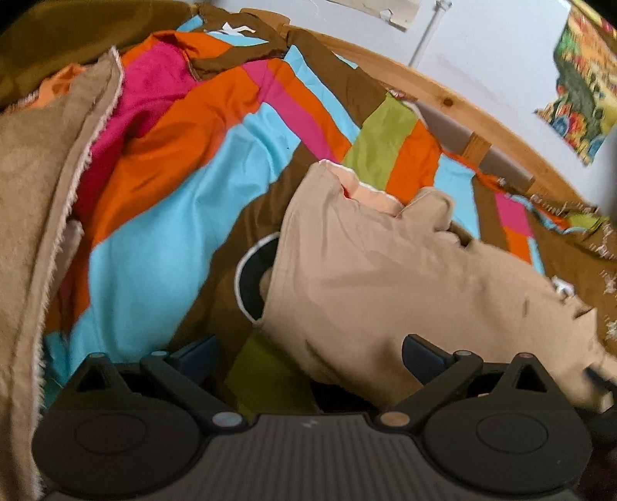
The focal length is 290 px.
distance the point at (289, 145) and the point at (447, 109)
(Unit: inches) A rough figure will do.
Answer:
16 inches
What's the camera depth reading for the point at (447, 109)? (Unit: inches) A rough figure will do.
Answer:
19 inches
Which has the lower depth value, the point at (264, 148) or the point at (544, 274)?
Answer:
the point at (264, 148)
What distance separates the point at (424, 83) from the point at (264, 148)? (Unit: inches) A rough figure will do.
Answer:
17 inches
Which is closer to the camera if you compare the point at (424, 83) and the point at (339, 136)?
Answer:
the point at (339, 136)
